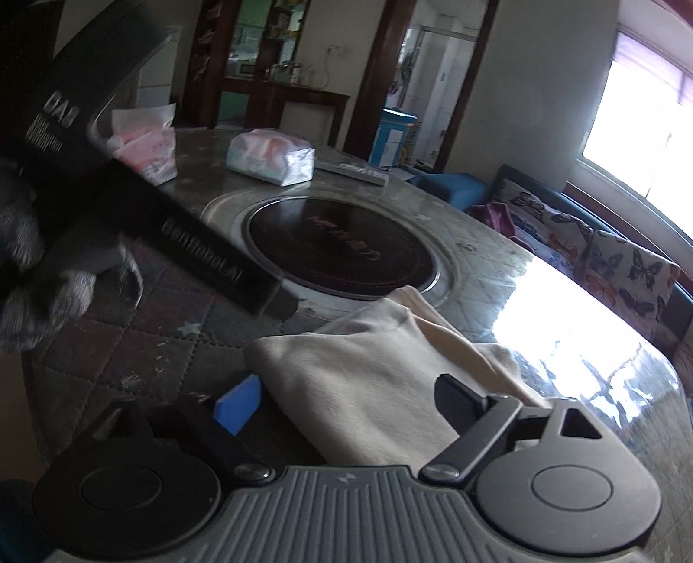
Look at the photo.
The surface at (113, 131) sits 361 mm from the camera.
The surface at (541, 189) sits 1507 mm from the camera.
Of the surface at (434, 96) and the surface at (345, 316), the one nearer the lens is the surface at (345, 316).
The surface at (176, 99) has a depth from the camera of 3370 mm.
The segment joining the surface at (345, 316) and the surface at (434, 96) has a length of 4396 mm.
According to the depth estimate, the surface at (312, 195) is 458 mm from the camera.
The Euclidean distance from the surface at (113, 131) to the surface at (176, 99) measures 4416 mm.
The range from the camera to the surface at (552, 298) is 402 mm.
